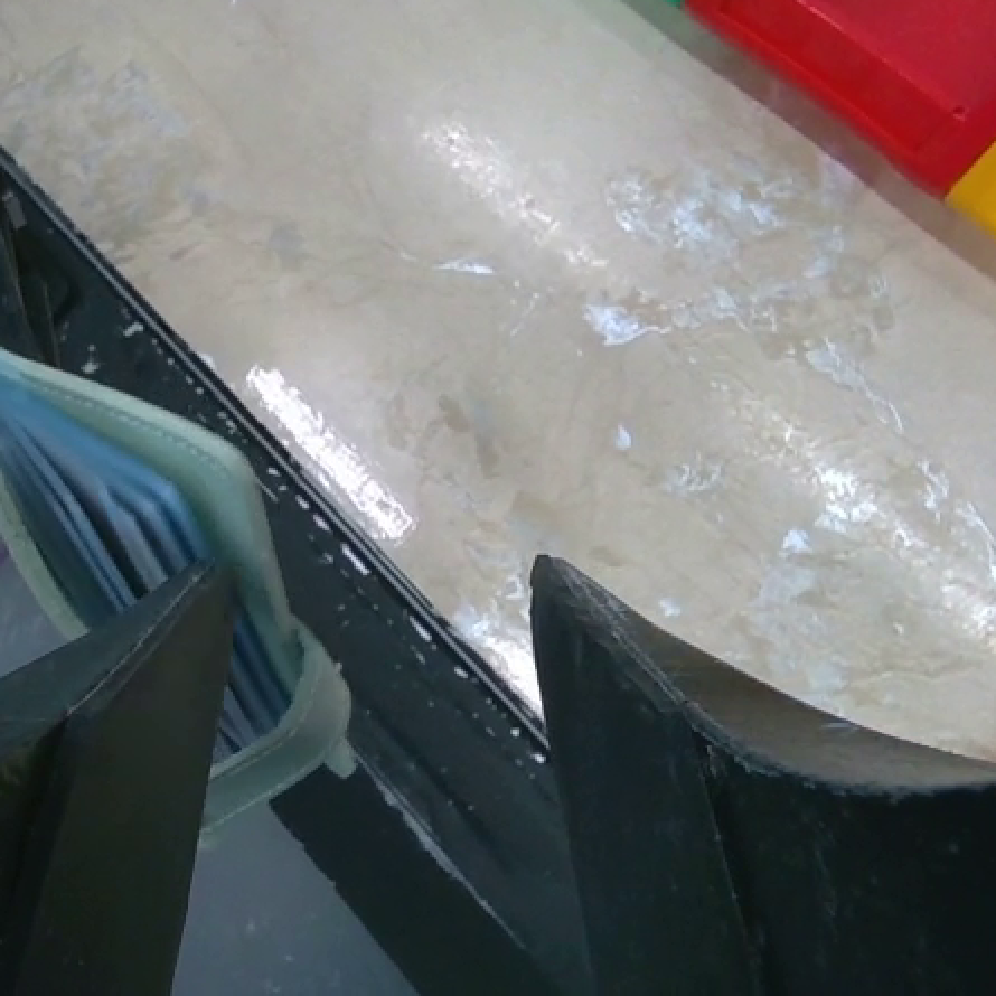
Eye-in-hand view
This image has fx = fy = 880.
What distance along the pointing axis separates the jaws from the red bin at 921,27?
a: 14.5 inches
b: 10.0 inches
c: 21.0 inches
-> b
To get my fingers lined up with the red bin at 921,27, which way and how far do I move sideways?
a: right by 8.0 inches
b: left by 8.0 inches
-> a
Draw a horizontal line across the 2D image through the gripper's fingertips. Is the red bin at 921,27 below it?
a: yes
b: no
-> b
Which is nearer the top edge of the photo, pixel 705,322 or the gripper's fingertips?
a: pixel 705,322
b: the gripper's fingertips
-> a
